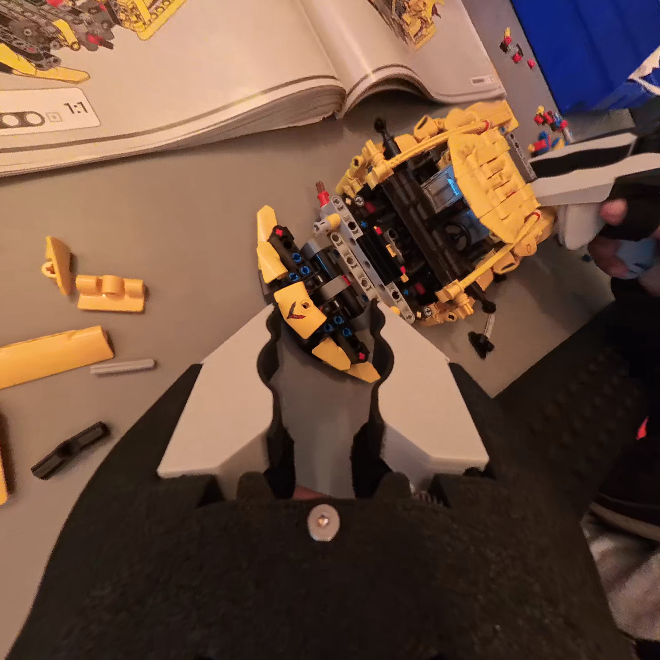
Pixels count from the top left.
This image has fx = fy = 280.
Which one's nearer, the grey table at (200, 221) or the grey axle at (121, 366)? the grey axle
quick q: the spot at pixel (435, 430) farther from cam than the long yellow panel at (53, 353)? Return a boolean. false
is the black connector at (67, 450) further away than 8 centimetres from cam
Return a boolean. true
